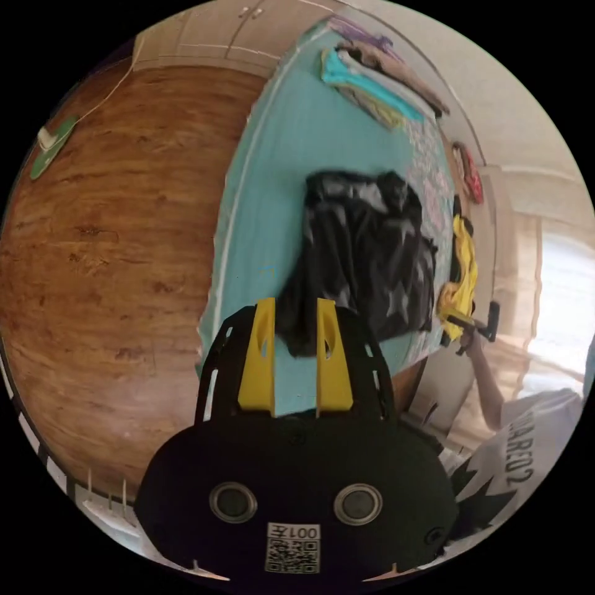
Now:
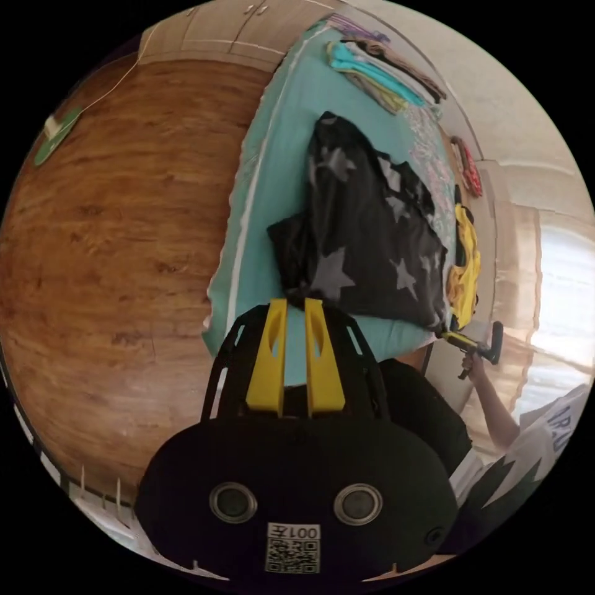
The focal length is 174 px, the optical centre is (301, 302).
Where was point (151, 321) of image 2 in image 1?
[151, 338]
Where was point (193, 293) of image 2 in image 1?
[189, 312]
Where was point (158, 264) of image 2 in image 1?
[155, 285]
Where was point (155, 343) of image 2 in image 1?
[156, 357]
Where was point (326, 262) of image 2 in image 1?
moved
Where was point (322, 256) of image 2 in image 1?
moved
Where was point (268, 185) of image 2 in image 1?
[237, 260]
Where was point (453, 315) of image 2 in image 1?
[444, 333]
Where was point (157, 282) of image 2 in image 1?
[155, 302]
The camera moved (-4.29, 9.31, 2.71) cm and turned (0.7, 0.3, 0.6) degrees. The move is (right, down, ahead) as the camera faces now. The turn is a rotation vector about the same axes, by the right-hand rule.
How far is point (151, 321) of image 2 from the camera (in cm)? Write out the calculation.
Same point in image 1: (151, 338)
Lens distortion: too large to triangulate
Depth ≈ 55.8 cm
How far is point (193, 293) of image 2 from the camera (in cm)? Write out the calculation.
Same point in image 1: (189, 312)
Lens distortion: too large to triangulate
Depth ≈ 64.1 cm
